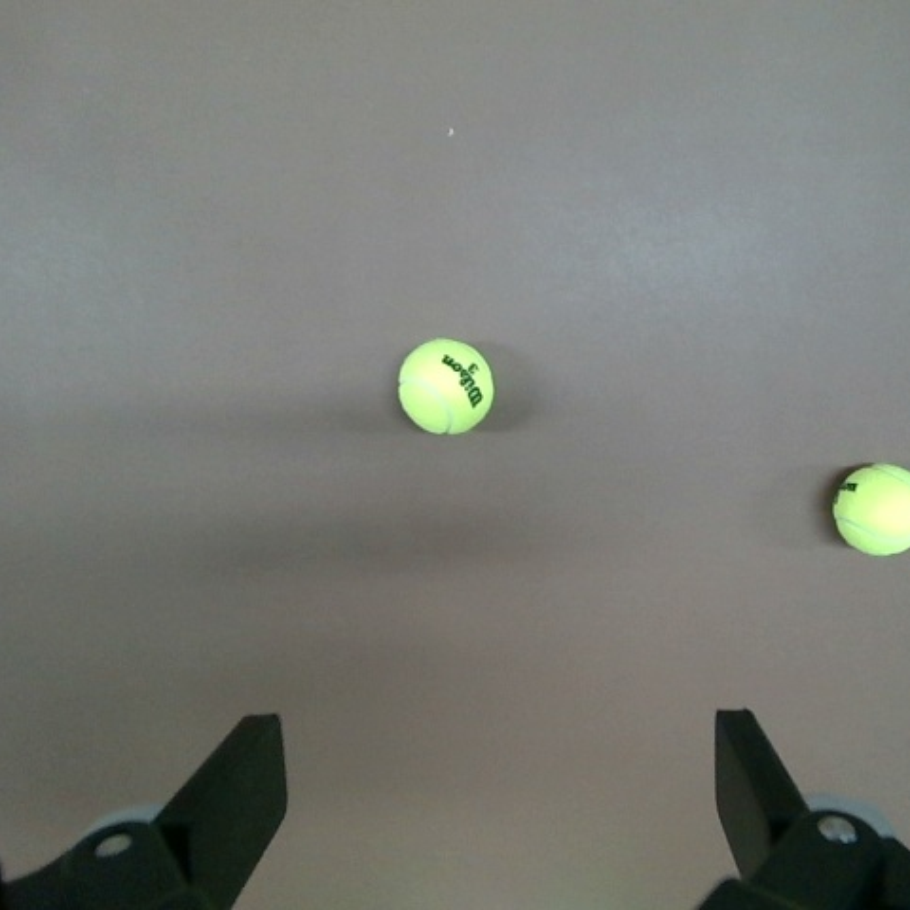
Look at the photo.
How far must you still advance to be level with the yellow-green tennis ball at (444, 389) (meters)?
0.351 meters ahead.
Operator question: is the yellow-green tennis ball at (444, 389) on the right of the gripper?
no
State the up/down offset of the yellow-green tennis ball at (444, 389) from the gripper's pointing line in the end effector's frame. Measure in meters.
Roughly 0.067 meters up.
